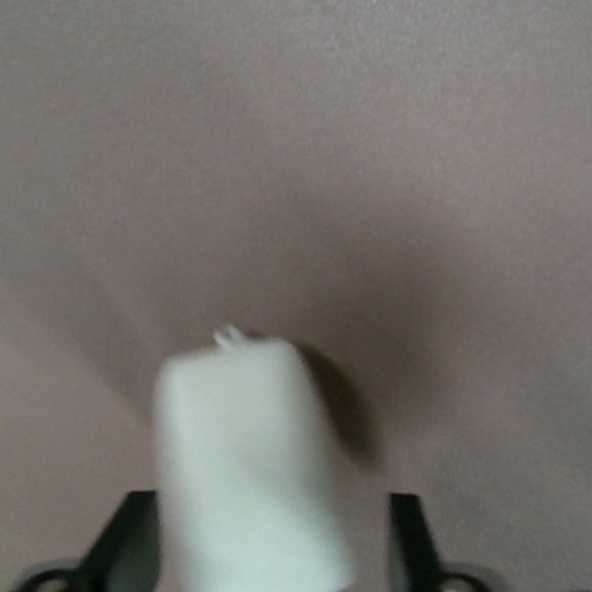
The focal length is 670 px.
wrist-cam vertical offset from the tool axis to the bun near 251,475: up 0.9 inches
